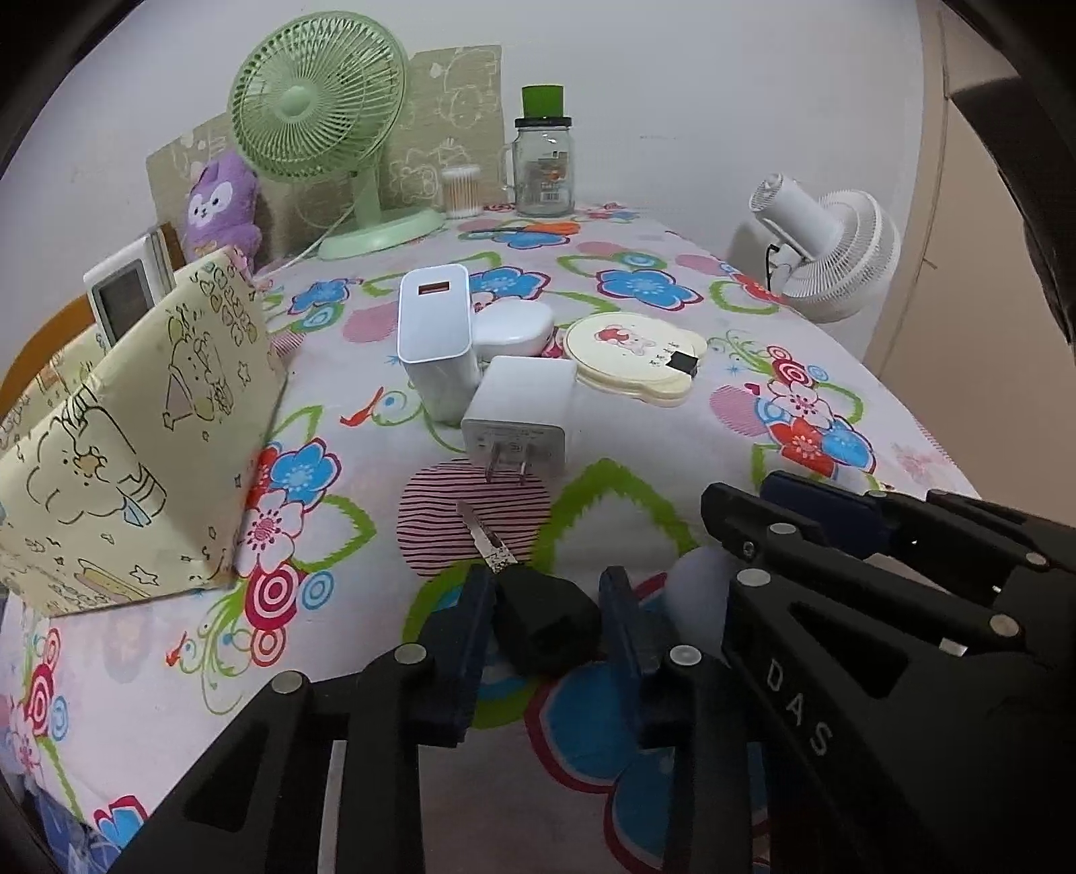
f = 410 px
Suppose a fan blew on the white fan from the side that faces away from the centre of the picture. Which way would it get pushed, right or left?
[a] right
[b] left
b
If you stood behind the camera looking the way it points, which hand would be on the side of the white fan: left or right?
[a] left
[b] right
b
